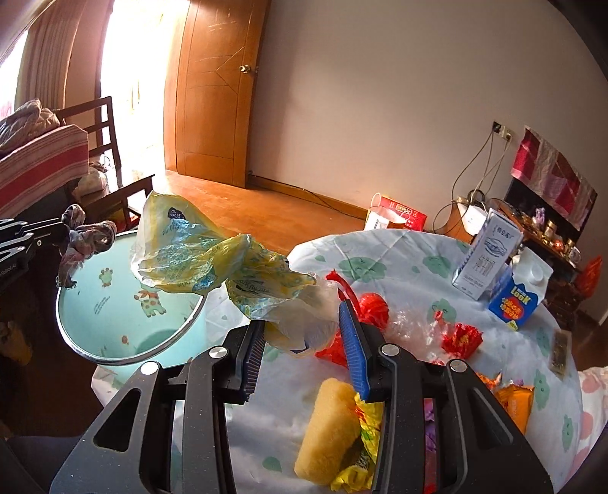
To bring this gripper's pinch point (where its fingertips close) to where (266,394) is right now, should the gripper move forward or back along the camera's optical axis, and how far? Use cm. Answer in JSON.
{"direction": "forward", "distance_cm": 2.4}

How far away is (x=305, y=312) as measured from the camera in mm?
104

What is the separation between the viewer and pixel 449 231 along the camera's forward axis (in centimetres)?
128.9

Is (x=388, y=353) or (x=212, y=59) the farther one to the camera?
(x=212, y=59)

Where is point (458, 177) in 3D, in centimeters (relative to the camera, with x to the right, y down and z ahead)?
(105.1, -48.0, 126.0)

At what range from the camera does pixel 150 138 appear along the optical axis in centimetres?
266.1

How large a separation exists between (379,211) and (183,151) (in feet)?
5.76

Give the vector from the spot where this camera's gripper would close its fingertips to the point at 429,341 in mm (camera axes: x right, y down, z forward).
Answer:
(119, 49, 53)

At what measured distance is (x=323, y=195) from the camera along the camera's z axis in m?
1.78

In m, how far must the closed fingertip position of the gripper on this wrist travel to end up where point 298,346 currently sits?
0.03

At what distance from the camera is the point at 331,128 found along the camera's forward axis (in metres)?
1.47

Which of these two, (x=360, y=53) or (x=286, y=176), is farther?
(x=286, y=176)

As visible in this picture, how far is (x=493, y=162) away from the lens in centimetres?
110.0

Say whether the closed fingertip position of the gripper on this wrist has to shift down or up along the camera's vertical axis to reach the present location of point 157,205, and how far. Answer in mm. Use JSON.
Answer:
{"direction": "up", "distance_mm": 63}

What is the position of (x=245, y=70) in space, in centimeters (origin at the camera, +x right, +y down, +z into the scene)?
(-38.7, -124.2, 125.0)

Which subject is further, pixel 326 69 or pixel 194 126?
pixel 194 126

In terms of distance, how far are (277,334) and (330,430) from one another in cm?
8.4

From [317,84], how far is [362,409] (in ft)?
5.66

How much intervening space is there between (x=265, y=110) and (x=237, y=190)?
675 mm

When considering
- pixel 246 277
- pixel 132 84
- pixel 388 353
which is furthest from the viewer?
pixel 132 84

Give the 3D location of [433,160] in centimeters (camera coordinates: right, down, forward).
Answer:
(89.3, -60.1, 131.4)

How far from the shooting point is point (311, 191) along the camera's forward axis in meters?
1.79

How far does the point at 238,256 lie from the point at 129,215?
145.5 cm

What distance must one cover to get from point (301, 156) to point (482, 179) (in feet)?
4.28

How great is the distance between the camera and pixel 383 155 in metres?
1.44

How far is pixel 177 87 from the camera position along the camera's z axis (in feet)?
4.82

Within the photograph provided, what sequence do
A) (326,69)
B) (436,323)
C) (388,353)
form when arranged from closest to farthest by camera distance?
(388,353), (436,323), (326,69)
